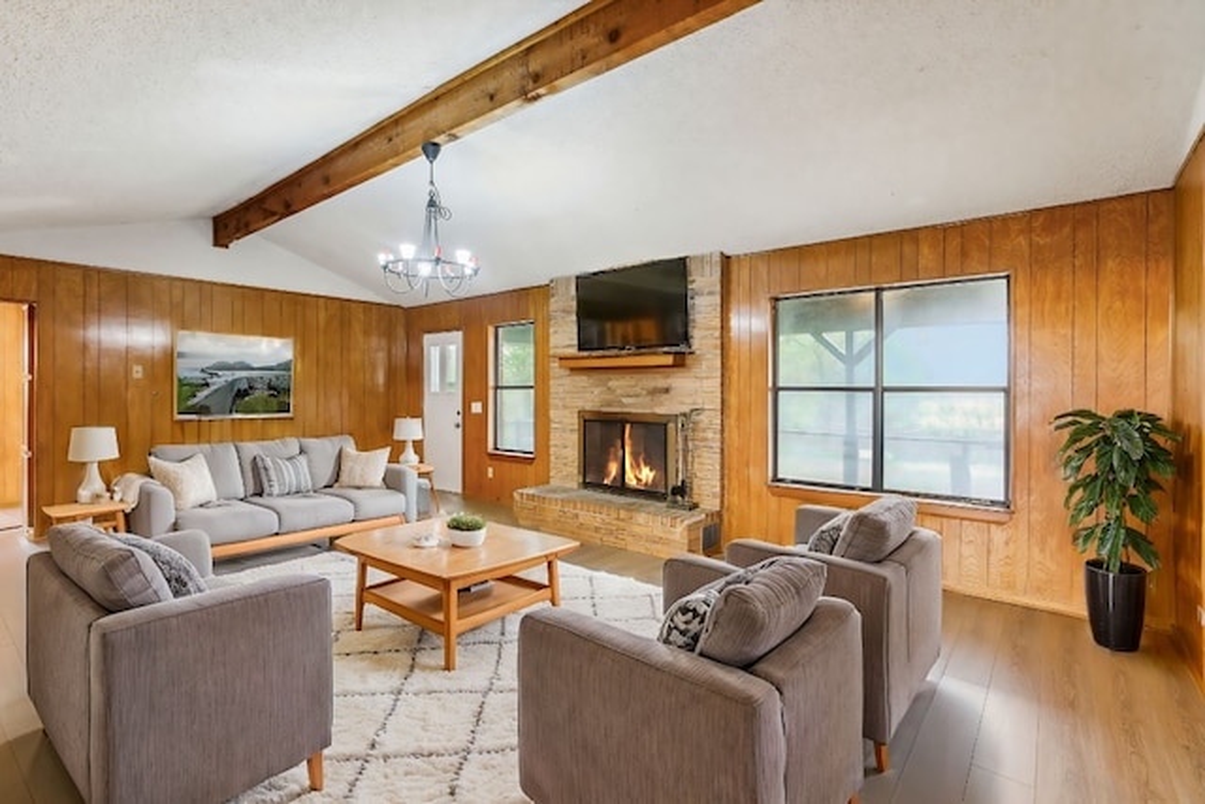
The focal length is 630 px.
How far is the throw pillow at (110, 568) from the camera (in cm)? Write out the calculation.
Opposite edges: (47, 533), (172, 598)
Physical size ~ 40.5 cm
Apparent size = sqrt((172 - 47)**2 + (598 - 533)**2) = 141 px
Depth = focal length * physical size / apparent size = 630 * 40.5 / 141 = 181.0 cm
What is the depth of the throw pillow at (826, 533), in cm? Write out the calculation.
Opposite edges: (843, 511), (821, 553)
Physical size ~ 19.4 cm
Apparent size = sqrt((843 - 821)**2 + (553 - 511)**2) = 47 px
Depth = focal length * physical size / apparent size = 630 * 19.4 / 47 = 260.0 cm
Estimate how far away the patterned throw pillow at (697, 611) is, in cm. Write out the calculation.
Opposite edges: (742, 570), (683, 650)
Physical size ~ 26.8 cm
Apparent size = sqrt((742 - 683)**2 + (650 - 570)**2) = 99 px
Depth = focal length * physical size / apparent size = 630 * 26.8 / 99 = 170.5 cm
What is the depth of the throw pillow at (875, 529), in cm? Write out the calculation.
Opposite edges: (842, 528), (915, 528)
Physical size ~ 26.9 cm
Apparent size = 915 - 842 = 73 px
Depth = focal length * physical size / apparent size = 630 * 26.9 / 73 = 232.2 cm
